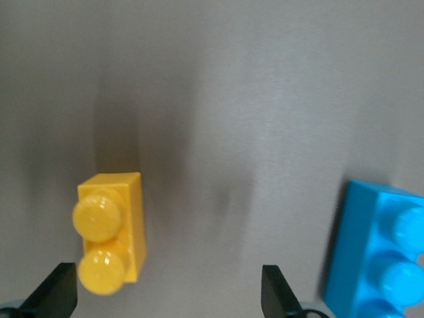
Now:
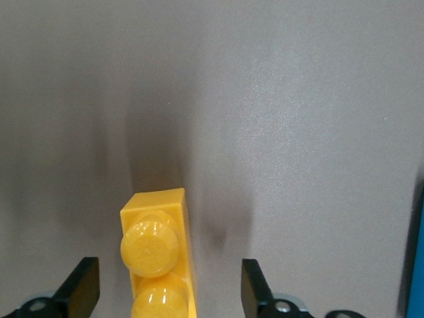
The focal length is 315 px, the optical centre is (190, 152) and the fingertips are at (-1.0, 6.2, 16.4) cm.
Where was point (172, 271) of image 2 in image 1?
[116, 239]
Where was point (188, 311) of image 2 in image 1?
[127, 274]
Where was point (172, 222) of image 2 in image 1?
[119, 198]
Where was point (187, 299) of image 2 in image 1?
[126, 263]
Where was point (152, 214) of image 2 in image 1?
[103, 191]
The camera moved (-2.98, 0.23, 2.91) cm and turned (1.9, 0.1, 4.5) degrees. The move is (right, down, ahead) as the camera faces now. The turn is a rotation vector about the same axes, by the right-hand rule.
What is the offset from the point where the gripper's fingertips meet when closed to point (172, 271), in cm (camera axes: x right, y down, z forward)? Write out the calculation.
Same point in image 1: (116, 239)
Lens distortion: small
Corrected for the turn = (116, 239) rotated by (-1.9, -0.1, -4.5) degrees = (122, 256)
Shift in x = 122 − 172 = -50 px
Pixels from centre = 122 − 190 = -68 px
Depth = (focal length × move right − pixels from centre × move ahead) ÷ shift = (315 × (-2.98) − (-68) × 2.91) ÷ (-50) = (-938.7 − (-197.88)) ÷ (-50) = -740.82 ÷ (-50) = 14.8 cm
Right of the camera = (x − centre x) × depth ÷ focal length = (172 − 190) × 14.8 ÷ 315 = -0.8 cm
Down from the camera = (y − centre y) × depth ÷ focal length = (271 − 152) × 14.8 ÷ 315 = 5.6 cm
From the fingertips = (right, down, depth) − fingertips = (-0.8, 5.6, 14.8) − (-1.0, 6.2, 16.4) = (0.2, -0.6, -1.6) cm
Between the fingers? yes
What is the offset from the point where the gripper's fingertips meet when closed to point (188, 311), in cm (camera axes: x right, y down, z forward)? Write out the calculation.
Same point in image 1: (127, 274)
Lens distortion: small
Corrected for the turn = (127, 274) rotated by (-1.9, -0.1, -4.5) degrees = (136, 291)
Shift in x = 136 − 188 = -52 px
Pixels from centre = 136 − 190 = -54 px
Depth = (focal length × move right − pixels from centre × move ahead) ÷ shift = (315 × (-2.98) − (-54) × 2.91) ÷ (-52) = (-938.7 − (-157.14)) ÷ (-52) = -781.56 ÷ (-52) = 15.0 cm
Right of the camera = (x − centre x) × depth ÷ focal length = (188 − 190) × 15.0 ÷ 315 = -0.1 cm
Down from the camera = (y − centre y) × depth ÷ focal length = (311 − 152) × 15.0 ÷ 315 = 7.6 cm
From the fingertips = (right, down, depth) − fingertips = (-0.1, 7.6, 15.0) − (-1.0, 6.2, 16.4) = (0.9, 1.4, -1.4) cm
Between the fingers? maybe
